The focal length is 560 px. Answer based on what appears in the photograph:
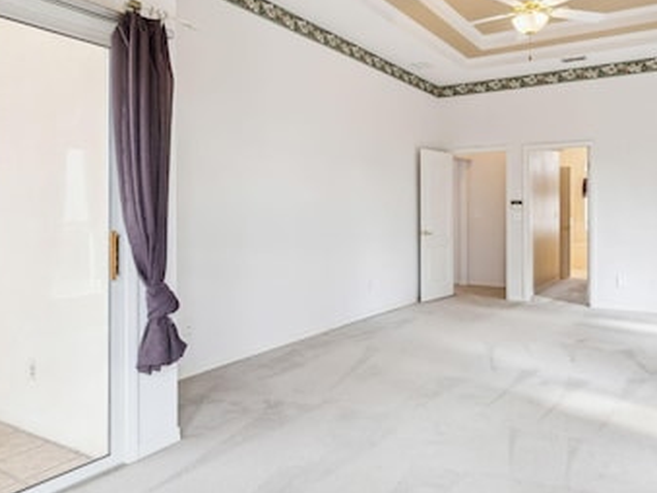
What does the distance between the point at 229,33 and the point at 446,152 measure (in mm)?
4177

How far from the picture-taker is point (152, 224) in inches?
105

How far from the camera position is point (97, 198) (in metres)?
2.79

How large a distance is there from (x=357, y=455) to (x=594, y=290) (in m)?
5.12

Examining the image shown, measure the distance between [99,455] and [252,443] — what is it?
2.44 ft

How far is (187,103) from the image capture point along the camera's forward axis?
13.4 ft

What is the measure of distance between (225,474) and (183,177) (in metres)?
2.21

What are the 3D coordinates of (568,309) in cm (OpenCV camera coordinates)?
(294, 76, 672)

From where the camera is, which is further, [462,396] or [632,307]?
[632,307]

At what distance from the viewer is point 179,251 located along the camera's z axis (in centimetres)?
410

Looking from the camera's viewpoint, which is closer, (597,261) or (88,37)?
(88,37)

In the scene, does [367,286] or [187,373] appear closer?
[187,373]

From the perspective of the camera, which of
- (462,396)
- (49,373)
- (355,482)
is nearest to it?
(355,482)

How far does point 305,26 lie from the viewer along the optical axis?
5.28 m

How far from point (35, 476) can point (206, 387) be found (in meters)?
1.39

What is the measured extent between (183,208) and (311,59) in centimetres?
219

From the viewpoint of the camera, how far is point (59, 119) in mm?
2906

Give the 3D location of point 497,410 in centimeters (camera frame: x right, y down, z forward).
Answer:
(104, 100, 340)

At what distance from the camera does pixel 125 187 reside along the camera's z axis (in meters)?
2.63

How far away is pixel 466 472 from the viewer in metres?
2.63

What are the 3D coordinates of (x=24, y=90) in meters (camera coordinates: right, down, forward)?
(-1.59, -0.82, 2.96)

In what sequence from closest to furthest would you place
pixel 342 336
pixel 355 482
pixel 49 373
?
1. pixel 355 482
2. pixel 49 373
3. pixel 342 336

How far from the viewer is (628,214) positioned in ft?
21.7
